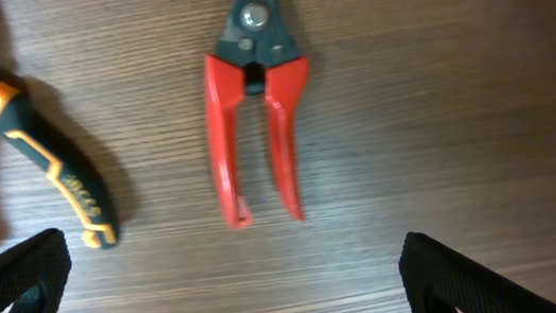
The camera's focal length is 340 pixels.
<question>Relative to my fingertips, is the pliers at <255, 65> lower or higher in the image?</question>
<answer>higher</answer>
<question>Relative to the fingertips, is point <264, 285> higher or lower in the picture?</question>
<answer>lower</answer>
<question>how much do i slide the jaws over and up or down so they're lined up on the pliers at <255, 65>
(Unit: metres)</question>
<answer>right: 0.010 metres and up: 0.026 metres</answer>
